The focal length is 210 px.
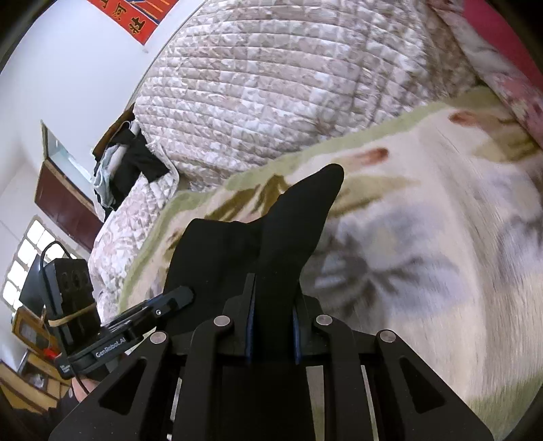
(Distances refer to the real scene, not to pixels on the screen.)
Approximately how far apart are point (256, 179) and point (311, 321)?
1.327 feet

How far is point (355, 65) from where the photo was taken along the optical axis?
0.267 metres

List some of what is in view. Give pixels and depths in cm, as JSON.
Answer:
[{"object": "blanket", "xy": [423, 237], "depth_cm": 15.7}, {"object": "quilted cover", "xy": [271, 85], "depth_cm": 37.1}, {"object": "pants", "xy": [291, 230], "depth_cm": 11.6}]

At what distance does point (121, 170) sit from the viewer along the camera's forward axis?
0.571 m

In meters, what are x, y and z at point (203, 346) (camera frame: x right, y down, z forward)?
(-0.023, 0.042, 0.061)

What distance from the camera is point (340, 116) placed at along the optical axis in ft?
1.171

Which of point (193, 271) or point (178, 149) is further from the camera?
point (178, 149)

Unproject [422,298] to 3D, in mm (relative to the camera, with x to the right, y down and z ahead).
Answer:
(121, 57, 127)

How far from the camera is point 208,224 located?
22.8cm

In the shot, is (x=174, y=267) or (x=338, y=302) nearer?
(x=338, y=302)

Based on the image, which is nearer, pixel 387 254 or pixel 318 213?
pixel 318 213

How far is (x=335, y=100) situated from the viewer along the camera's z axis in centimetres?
33.1

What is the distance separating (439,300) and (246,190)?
0.410 metres

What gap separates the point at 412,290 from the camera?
137 mm

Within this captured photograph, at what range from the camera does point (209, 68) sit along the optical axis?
1.248 feet

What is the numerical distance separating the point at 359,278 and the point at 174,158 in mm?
596

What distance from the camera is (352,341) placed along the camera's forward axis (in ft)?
0.208

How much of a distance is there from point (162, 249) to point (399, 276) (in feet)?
1.726
